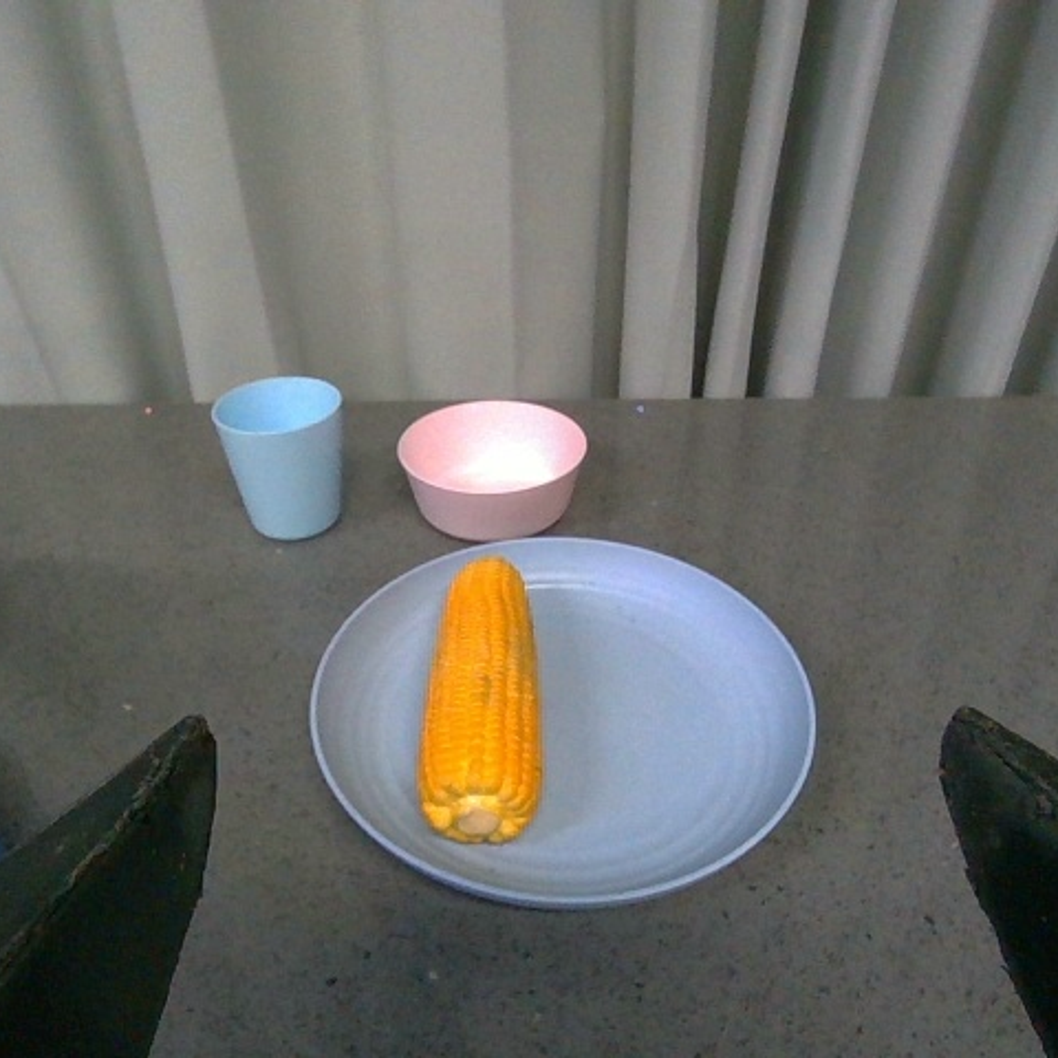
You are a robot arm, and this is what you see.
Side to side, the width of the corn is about 4.7 centimeters.
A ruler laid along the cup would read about 10.1 centimeters.
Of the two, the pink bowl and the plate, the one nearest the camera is the plate.
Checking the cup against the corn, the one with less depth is the corn.
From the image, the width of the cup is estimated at 6.4 centimeters.
